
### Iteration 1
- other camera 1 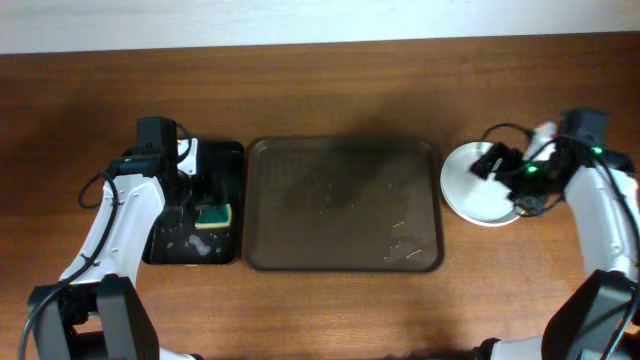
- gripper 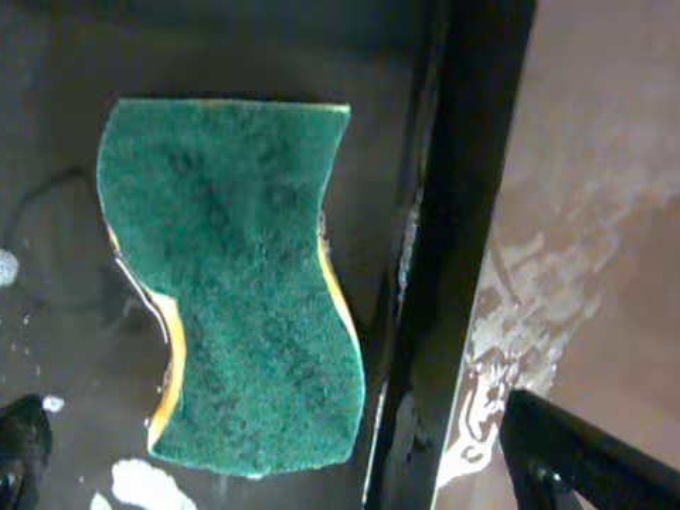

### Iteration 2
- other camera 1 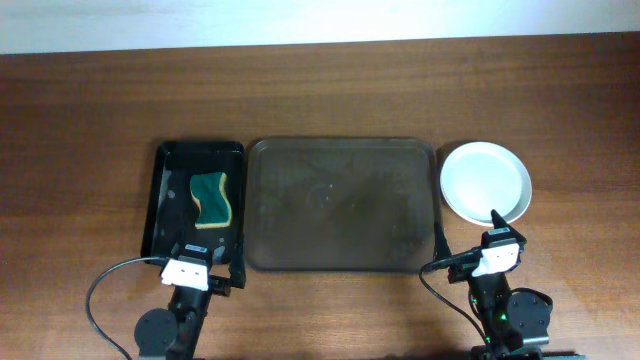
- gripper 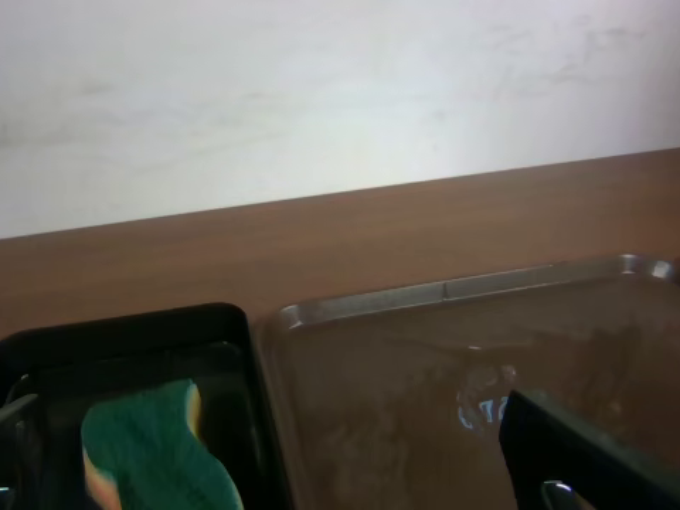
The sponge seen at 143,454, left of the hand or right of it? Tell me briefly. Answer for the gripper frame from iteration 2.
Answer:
left
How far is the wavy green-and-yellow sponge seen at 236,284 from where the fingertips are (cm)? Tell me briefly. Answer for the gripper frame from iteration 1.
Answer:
Estimated at 4.8 centimeters.
